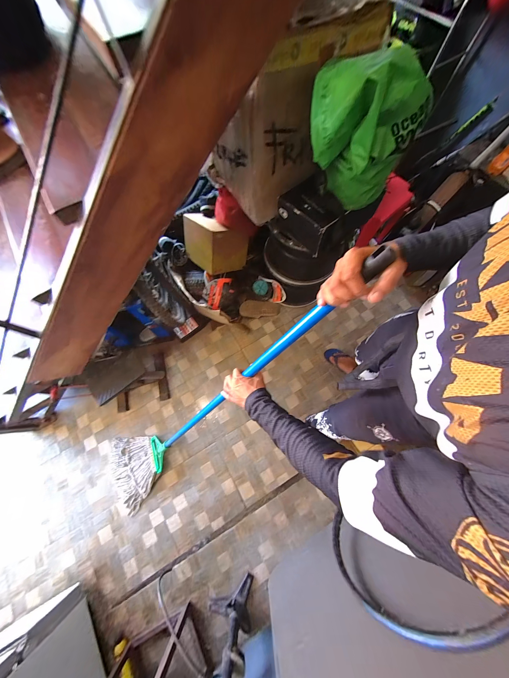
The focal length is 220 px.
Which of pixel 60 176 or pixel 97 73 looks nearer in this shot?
pixel 60 176

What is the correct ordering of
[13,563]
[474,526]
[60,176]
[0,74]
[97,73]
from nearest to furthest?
1. [474,526]
2. [60,176]
3. [97,73]
4. [0,74]
5. [13,563]

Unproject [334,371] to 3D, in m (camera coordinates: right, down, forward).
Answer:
(0.490, 0.200, 1.336)

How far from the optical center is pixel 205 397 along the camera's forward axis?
1322 millimetres

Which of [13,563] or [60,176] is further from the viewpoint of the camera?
[13,563]

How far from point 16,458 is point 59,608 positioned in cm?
76.4

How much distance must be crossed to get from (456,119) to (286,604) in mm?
2266

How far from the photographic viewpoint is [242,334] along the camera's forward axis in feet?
4.637

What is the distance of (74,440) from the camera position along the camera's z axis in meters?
1.241

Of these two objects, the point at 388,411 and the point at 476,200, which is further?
the point at 476,200

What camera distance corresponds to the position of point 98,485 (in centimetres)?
117.5

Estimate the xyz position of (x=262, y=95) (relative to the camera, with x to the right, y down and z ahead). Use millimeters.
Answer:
(22, -673, 603)

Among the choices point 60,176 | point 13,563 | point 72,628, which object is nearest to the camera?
point 60,176

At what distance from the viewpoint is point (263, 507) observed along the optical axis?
1.130 metres

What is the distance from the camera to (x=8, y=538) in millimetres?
1111

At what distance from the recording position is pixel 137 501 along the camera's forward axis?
113.2cm

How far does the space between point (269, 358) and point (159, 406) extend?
3.435 feet

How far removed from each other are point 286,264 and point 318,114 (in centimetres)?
54.6

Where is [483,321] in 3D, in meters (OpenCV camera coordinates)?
(0.239, -0.018, 0.229)

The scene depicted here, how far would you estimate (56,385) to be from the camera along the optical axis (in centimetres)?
106.5

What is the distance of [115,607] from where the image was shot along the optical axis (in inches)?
39.74

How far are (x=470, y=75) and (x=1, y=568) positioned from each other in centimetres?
318.8

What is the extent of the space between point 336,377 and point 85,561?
62.87 inches
